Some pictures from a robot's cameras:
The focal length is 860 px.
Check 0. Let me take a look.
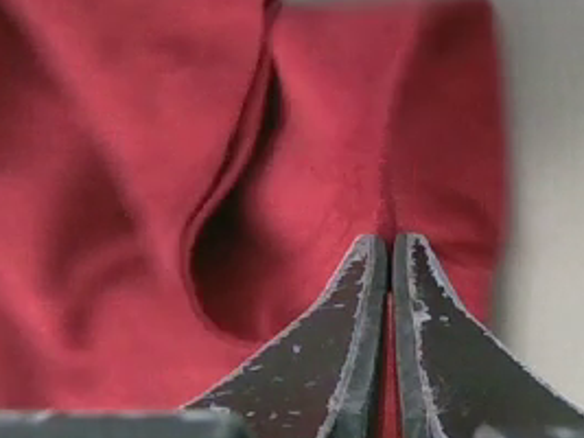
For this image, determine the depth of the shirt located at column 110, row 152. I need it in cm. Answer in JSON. {"answer_cm": 27.5}
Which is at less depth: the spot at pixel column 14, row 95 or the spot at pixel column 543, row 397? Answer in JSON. {"answer": "spot at pixel column 543, row 397"}
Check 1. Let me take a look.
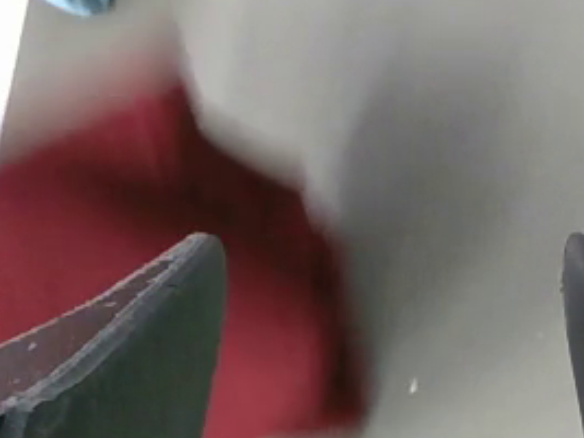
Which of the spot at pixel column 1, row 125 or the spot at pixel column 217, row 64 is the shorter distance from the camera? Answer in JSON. {"answer": "spot at pixel column 217, row 64"}
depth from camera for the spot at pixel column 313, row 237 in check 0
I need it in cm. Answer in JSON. {"answer_cm": 25.1}
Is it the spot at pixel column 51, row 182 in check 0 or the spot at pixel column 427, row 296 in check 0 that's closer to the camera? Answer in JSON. {"answer": "spot at pixel column 427, row 296 in check 0"}
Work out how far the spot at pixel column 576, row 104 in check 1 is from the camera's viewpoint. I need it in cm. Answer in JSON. {"answer_cm": 32.4}
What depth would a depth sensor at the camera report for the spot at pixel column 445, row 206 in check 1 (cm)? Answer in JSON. {"answer_cm": 38.3}
